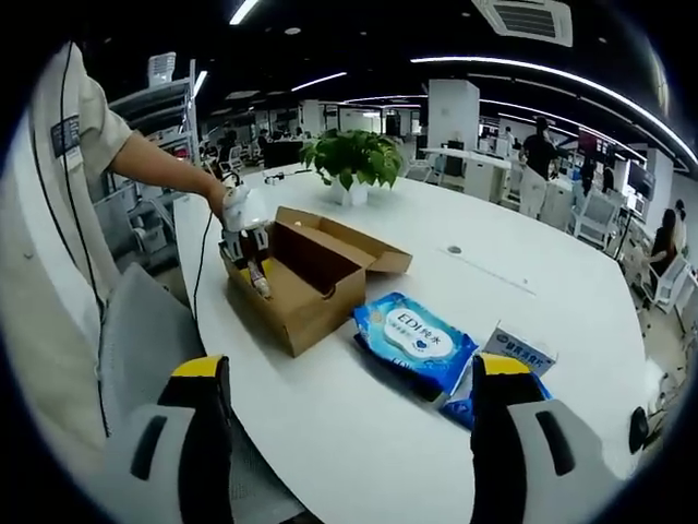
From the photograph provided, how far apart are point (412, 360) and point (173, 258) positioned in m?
2.401

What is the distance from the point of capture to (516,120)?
13.853 feet

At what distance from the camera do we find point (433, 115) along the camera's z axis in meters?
4.550

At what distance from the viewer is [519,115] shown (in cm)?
403.3

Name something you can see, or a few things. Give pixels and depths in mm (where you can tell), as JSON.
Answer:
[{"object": "bottle", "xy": [261, 286]}, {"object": "potted plant", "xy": [351, 164], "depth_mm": 737}, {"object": "white round bench", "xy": [527, 324], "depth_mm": 333}, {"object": "box", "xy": [311, 286], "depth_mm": 461}]

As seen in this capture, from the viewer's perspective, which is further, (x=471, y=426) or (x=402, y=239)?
(x=402, y=239)

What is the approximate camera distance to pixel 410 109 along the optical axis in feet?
16.568

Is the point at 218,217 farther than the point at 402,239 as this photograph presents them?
No

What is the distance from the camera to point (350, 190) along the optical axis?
2.707ft

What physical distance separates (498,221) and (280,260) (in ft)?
2.558

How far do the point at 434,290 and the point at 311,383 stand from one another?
0.295m

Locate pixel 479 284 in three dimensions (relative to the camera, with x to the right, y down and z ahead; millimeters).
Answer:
(284, 59, 448)

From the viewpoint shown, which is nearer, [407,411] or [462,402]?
[462,402]

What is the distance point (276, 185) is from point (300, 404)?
47.18 inches

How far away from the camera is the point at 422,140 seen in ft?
16.650

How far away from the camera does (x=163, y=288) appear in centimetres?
34.3

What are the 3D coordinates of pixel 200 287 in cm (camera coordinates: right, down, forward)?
(-35.6, 7.1, 45.9)

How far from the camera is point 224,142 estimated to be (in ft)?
15.796
